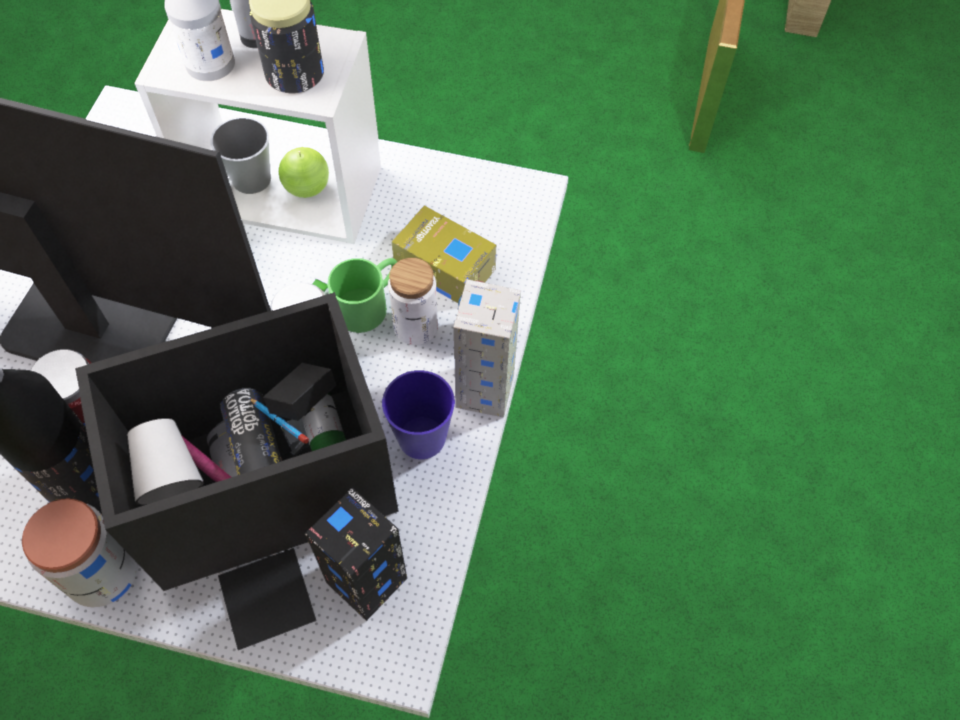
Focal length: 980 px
Q: How far into the scene is pixel x=414, y=363, counting from the camera?
(A) 0.33 metres (B) 0.16 metres (C) 1.35 metres (D) 0.67 metres
A: (C)
Q: Looking at this photo, is the pencil at x=280, y=421 or pixel x=258, y=238 farther from where the picture was taken?
(A) pixel x=258, y=238 (B) the pencil at x=280, y=421
A: (A)
Q: camera to the box at x=485, y=347 distance pls
(A) 0.27 metres (B) 1.16 metres (C) 0.13 metres (D) 0.56 metres
A: (B)
Q: How much distance lies between the pencil at x=280, y=421 and the tile at x=266, y=598, point to point?
(A) 0.15 metres (B) 0.23 metres
A: (B)
